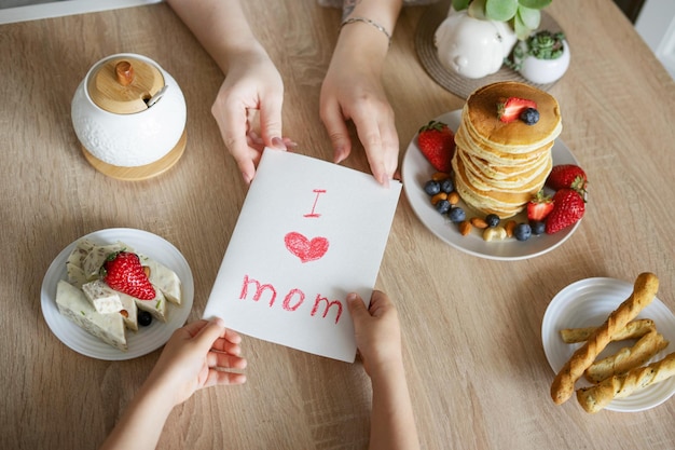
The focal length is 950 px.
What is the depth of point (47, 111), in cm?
111.9
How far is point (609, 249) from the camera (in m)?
1.083
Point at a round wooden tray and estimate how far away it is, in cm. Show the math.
Pixel: (141, 168)
Edges: (98, 171), (182, 154)
Size in the image = sqrt((182 - 98)^2 + (171 - 154)^2) = 86 px
Actual size: about 9.7 cm
Distance from the camera = focal length * actual size / size in the image = 950 * 9.7 / 86 = 107.2 cm
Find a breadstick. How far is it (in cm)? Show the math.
Pixel: (603, 337)
Edges: (551, 397), (656, 275)
Size in the image = sqrt((656 - 551)^2 + (397 - 275)^2) = 161 px
Actual size: about 16.5 cm
Distance from the camera = focal length * actual size / size in the image = 950 * 16.5 / 161 = 97.4 cm
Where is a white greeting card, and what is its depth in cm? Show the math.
Pixel: (303, 253)
Edges: (266, 339), (340, 166)
Size in the image = sqrt((340 - 266)^2 + (339 - 166)^2) = 188 px
Actual size: about 20.2 cm
Distance from the camera = focal length * actual size / size in the image = 950 * 20.2 / 188 = 102.1 cm
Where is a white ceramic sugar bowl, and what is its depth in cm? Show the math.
Pixel: (128, 112)
Edges: (87, 72), (174, 159)
Size in the image = sqrt((174 - 87)^2 + (159 - 72)^2) = 123 px
Actual size: about 12.8 cm
Distance from the camera = focal length * actual size / size in the image = 950 * 12.8 / 123 = 98.9 cm
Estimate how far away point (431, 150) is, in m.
1.095
